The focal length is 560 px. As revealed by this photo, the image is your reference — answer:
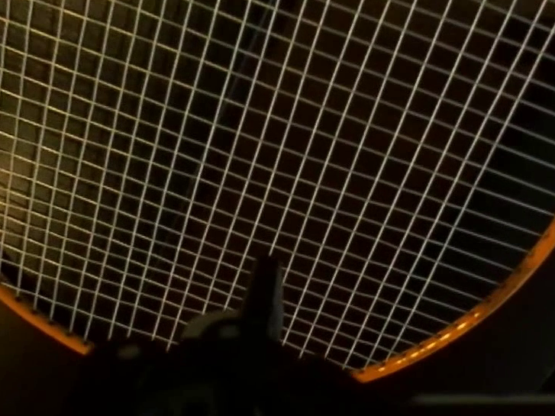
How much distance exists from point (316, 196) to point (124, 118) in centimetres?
9.0

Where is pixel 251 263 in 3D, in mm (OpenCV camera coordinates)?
(-12, 26, 267)

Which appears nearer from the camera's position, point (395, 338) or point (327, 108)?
point (327, 108)

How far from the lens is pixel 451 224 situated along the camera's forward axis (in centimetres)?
24.0

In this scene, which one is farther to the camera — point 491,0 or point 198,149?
point 198,149

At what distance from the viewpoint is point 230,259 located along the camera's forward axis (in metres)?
0.269

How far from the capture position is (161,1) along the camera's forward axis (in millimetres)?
228

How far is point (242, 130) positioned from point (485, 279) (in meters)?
0.126

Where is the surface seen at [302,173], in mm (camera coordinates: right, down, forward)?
(11, -15, 246)

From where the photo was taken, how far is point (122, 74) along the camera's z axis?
9.51 inches

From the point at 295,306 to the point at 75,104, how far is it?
0.134 m

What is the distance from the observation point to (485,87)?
213 mm

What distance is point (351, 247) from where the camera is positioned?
255 millimetres

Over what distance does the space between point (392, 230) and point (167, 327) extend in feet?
0.410

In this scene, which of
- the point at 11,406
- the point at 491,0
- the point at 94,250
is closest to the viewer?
the point at 491,0

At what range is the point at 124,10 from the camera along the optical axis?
232 mm

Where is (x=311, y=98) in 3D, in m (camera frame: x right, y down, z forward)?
(0.014, -0.046, 0.233)

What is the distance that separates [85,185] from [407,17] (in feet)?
0.530

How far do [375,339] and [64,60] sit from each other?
188 millimetres

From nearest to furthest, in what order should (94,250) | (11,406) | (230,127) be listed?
(230,127)
(94,250)
(11,406)

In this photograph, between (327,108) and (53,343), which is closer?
(327,108)

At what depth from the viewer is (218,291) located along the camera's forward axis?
0.897 feet

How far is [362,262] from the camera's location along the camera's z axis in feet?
0.841
